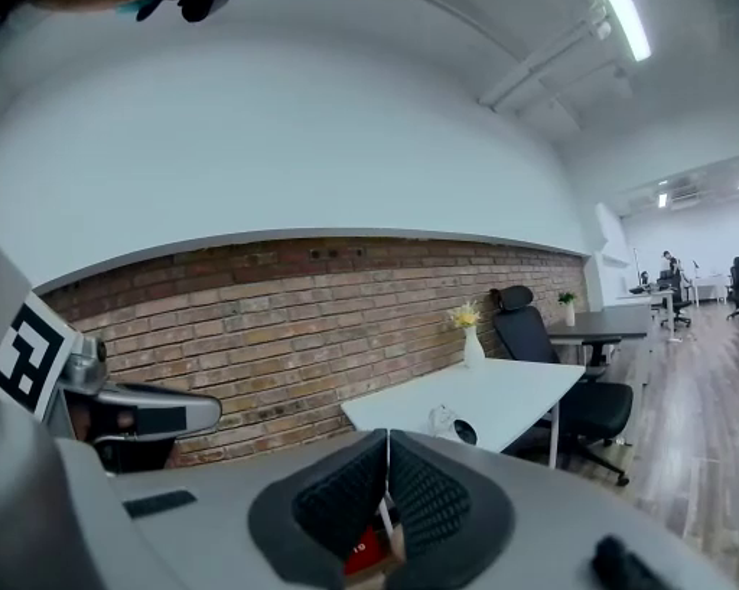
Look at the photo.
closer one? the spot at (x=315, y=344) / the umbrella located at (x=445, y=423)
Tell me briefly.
Looks like the umbrella located at (x=445, y=423).
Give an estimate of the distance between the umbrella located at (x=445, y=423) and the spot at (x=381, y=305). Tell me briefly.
About 61.9 cm apart.
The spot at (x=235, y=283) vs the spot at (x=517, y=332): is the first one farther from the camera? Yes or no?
No.
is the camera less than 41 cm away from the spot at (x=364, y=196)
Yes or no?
No.
